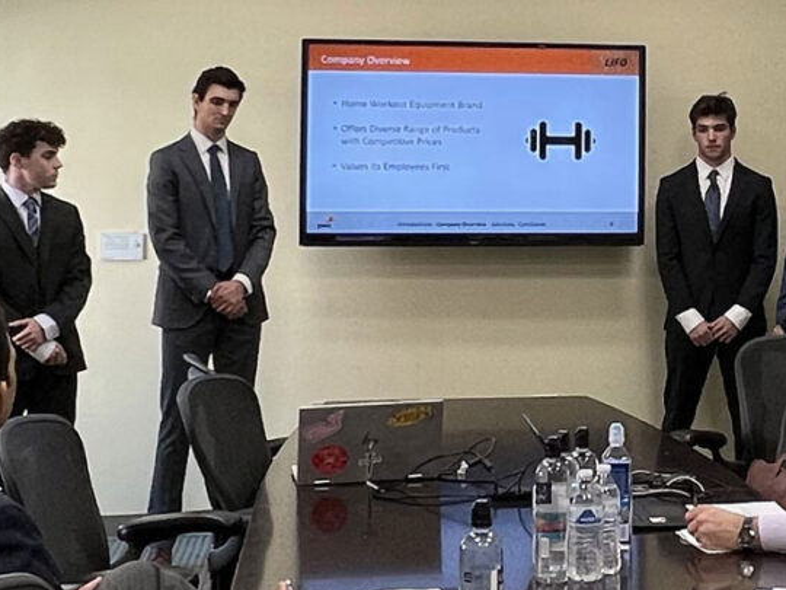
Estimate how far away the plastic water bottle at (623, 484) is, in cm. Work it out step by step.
Edge pixels: (608, 427), (631, 535)
Physical size ≈ 21.4 cm
Size in the image = √((631 - 608)² + (535 - 427)²) = 110 px
Focal length ≈ 1240 px
Depth = focal length · physical size / size in the image = 1240 · 21.4 / 110 = 241.2 cm
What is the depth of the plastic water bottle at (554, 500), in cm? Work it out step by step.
Edge pixels: (554, 435), (546, 584)
Physical size ≈ 24.5 cm
Size in the image = √((554 - 546)² + (584 - 435)²) = 149 px
Depth = focal length · physical size / size in the image = 1240 · 24.5 / 149 = 203.9 cm
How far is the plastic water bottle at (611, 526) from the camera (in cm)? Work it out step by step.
Edge pixels: (606, 464), (612, 575)
Physical size ≈ 18.7 cm
Size in the image = √((612 - 606)² + (575 - 464)²) = 111 px
Depth = focal length · physical size / size in the image = 1240 · 18.7 / 111 = 208.9 cm
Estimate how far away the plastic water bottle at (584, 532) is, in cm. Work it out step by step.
Edge pixels: (584, 469), (584, 582)
Physical size ≈ 18.6 cm
Size in the image = 582 - 469 = 113 px
Depth = focal length · physical size / size in the image = 1240 · 18.6 / 113 = 204.1 cm
